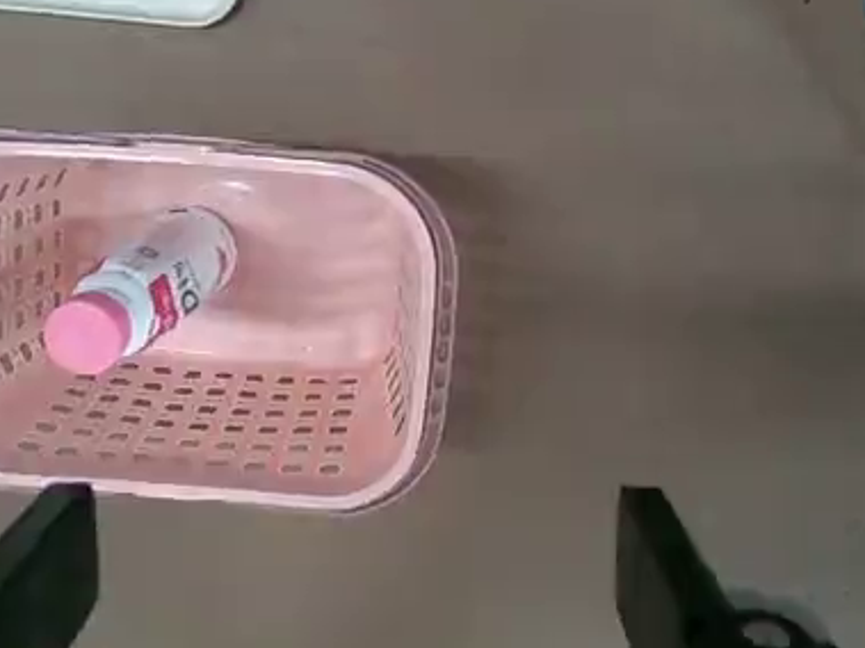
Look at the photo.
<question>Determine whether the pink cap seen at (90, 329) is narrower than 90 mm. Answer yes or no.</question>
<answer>yes</answer>
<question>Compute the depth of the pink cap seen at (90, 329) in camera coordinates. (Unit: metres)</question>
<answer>0.433 m</answer>
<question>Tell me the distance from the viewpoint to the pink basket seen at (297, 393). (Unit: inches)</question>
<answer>23.9 in</answer>
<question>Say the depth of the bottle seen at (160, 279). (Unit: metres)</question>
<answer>0.487 m</answer>
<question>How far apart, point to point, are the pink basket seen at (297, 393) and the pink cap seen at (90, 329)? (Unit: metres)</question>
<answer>0.203 m</answer>
